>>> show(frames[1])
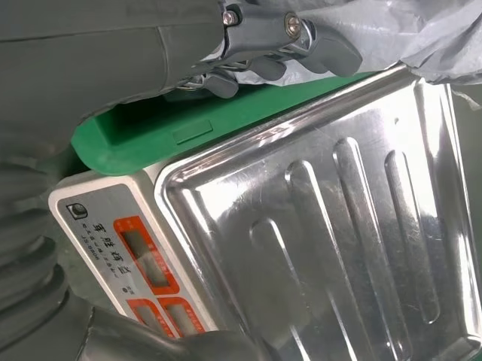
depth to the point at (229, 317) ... 21.0 centimeters.
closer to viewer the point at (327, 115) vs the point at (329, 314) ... The point at (327, 115).
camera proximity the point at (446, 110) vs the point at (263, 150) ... The point at (263, 150).
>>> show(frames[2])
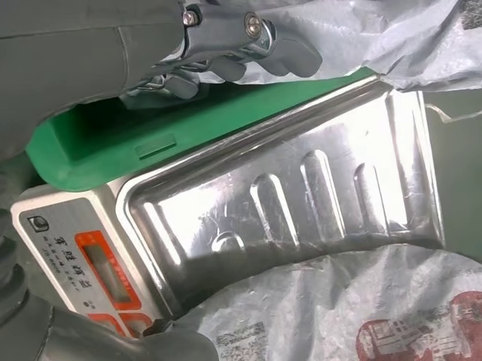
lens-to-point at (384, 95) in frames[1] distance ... 21.1 centimeters.
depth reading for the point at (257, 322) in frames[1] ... 21.9 centimeters.
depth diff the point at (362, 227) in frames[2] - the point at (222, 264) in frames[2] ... 4.0 centimeters.
